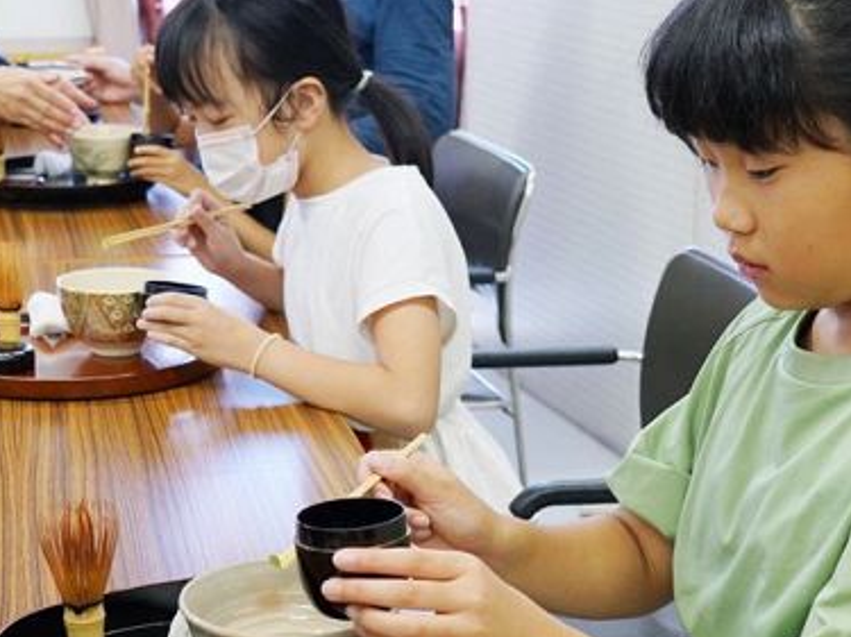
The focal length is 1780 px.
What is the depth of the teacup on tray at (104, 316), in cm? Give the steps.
Endpoints: (56, 278), (152, 278)
Physical size: about 10.5 cm
Apparent size = 152 - 56 = 96 px
Depth = focal length * physical size / apparent size = 1780 * 10.5 / 96 = 194.7 cm
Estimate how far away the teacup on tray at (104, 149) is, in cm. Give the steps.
Endpoints: (68, 148), (131, 148)
Physical size: about 10.3 cm
Apparent size = 131 - 68 = 63 px
Depth = focal length * physical size / apparent size = 1780 * 10.3 / 63 = 291.0 cm
